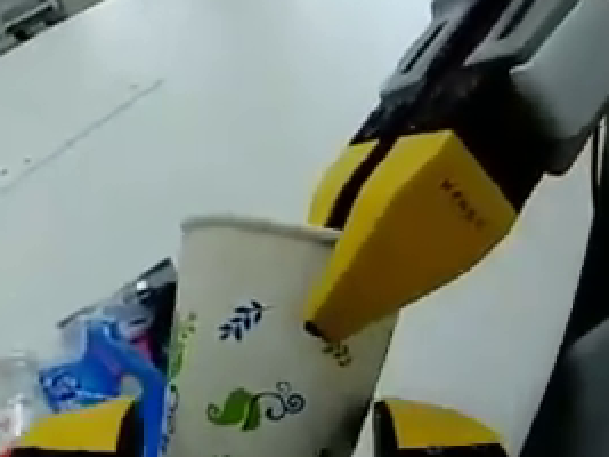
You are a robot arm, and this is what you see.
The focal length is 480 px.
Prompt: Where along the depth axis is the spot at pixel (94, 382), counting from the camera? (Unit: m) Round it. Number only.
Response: 0.26

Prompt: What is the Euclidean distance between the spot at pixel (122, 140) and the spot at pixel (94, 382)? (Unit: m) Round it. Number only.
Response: 0.34

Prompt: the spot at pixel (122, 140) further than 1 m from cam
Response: nope

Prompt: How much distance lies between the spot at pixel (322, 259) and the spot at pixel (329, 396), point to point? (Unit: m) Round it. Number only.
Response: 0.03

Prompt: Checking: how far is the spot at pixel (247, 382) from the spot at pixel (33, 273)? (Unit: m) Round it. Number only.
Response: 0.36

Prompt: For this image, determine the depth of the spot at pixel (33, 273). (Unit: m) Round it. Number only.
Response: 0.38

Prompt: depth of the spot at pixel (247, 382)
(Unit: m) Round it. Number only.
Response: 0.10

